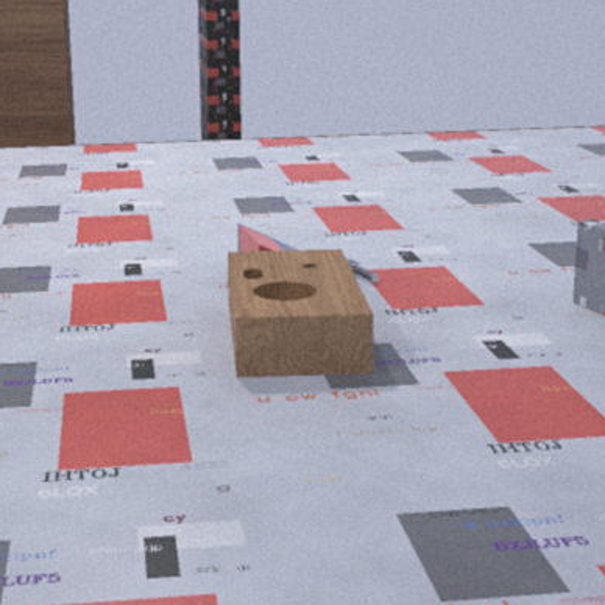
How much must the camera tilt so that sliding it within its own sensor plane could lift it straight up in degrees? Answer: 18
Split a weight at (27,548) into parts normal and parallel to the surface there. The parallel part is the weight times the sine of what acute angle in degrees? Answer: 0
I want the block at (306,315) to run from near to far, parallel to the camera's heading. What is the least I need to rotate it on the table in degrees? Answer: 5
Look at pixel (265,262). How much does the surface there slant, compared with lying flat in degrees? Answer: 1
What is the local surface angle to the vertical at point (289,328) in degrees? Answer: 0
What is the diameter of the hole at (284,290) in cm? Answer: 3.7
